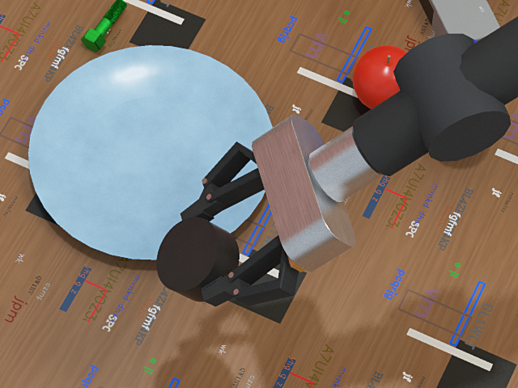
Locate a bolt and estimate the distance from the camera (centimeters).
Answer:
(103,27), 172.2 centimeters

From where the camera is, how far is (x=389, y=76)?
1.653 m

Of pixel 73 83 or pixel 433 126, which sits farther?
pixel 73 83

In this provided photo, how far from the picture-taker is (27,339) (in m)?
1.591

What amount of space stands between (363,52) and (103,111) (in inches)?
9.61

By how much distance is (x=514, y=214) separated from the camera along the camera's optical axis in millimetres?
1650

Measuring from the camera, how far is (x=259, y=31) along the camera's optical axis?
5.703ft

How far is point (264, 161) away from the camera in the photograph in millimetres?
1391

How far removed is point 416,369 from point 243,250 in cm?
18.3

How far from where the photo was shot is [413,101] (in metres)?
1.325

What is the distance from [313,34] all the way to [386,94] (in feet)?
0.387

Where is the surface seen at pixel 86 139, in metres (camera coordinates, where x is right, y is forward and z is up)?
(-0.154, 1.678, 0.049)

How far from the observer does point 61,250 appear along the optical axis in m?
1.631

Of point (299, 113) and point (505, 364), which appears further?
point (299, 113)

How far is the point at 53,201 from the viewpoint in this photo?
5.367 ft

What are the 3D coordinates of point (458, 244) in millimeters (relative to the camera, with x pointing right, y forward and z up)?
(173, 1636, -44)

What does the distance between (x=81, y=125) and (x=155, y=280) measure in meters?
0.165
